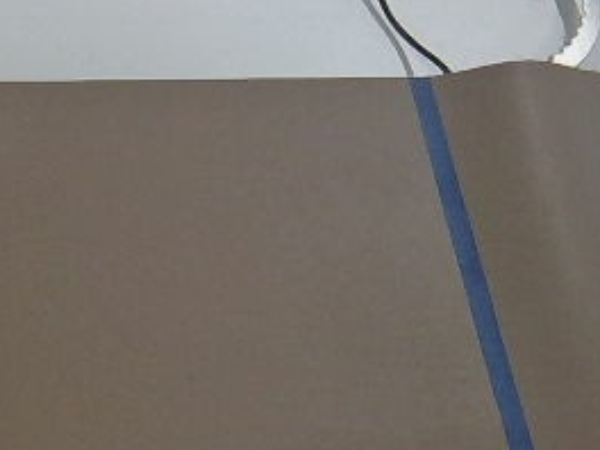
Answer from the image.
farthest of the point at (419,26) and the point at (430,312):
point at (419,26)
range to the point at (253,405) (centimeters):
40.0
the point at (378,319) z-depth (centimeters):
43.3
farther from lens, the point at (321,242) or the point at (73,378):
point at (321,242)
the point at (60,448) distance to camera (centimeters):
36.9
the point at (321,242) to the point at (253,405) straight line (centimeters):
7.9
